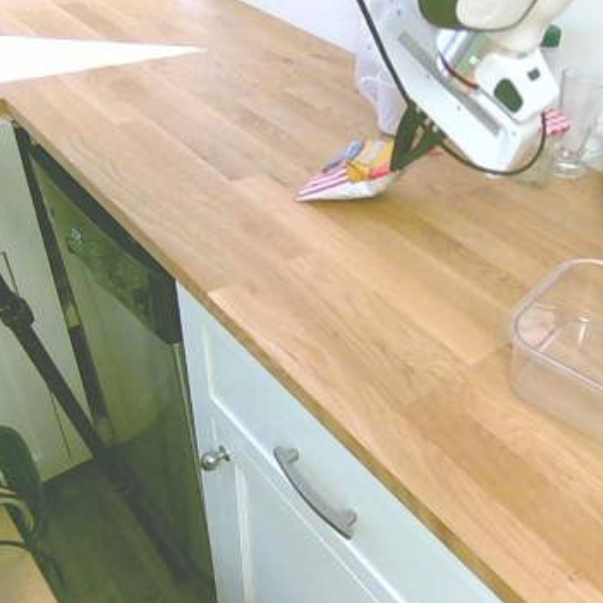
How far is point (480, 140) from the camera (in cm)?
66.7
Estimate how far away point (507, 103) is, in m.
0.613
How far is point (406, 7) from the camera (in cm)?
64.7
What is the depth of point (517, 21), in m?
0.540
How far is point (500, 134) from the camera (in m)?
0.649
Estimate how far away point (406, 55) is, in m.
0.672
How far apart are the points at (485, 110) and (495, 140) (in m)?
0.030
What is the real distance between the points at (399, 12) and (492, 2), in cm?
17.0
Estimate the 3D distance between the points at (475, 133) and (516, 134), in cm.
5.0
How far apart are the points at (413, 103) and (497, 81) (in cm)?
12.4
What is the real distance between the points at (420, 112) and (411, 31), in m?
0.083
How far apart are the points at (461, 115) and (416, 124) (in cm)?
6.5
